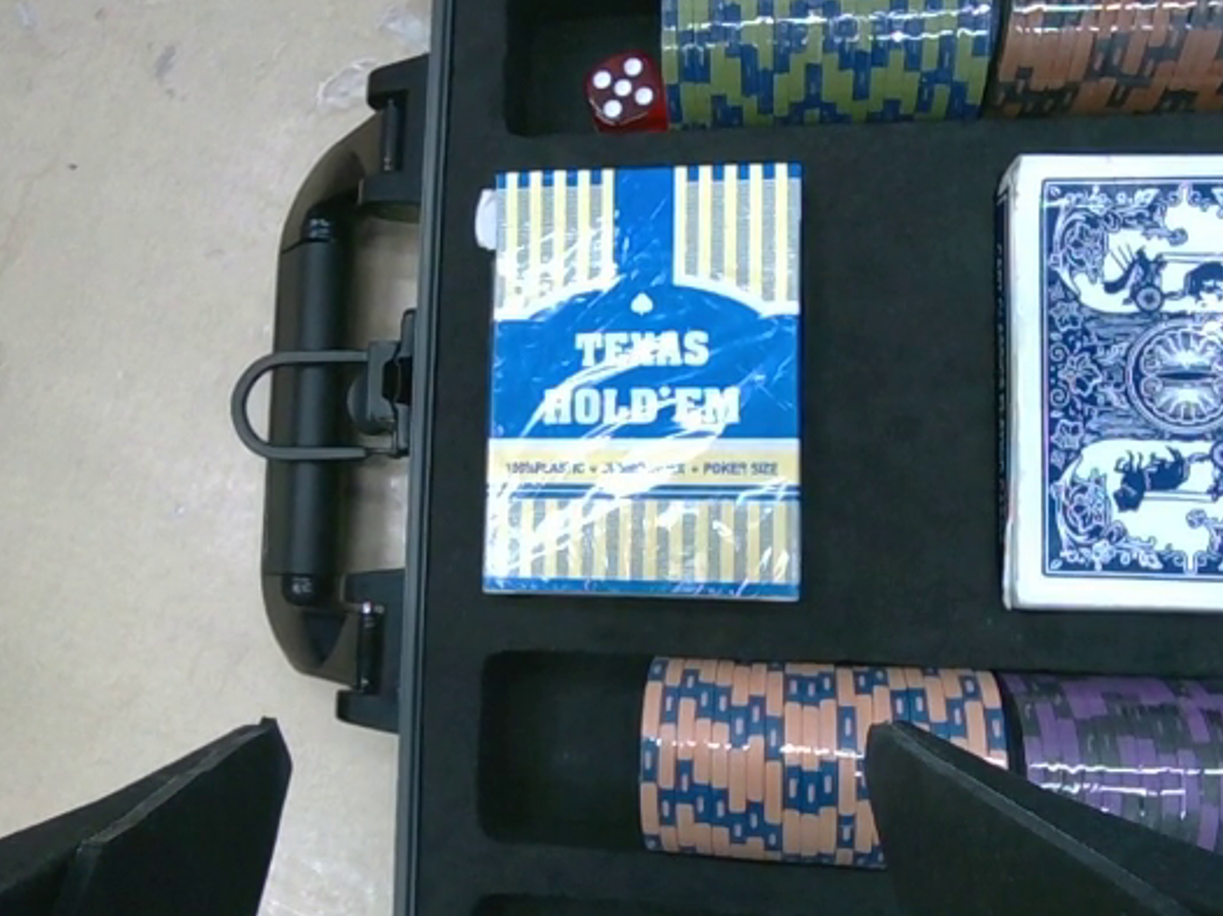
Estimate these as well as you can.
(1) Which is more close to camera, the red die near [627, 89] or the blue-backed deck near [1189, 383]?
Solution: the blue-backed deck
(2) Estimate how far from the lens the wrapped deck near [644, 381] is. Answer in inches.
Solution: 8.3 in
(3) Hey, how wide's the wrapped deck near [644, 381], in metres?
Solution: 0.065 m
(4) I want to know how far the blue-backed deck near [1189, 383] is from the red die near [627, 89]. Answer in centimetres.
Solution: 13.4 cm
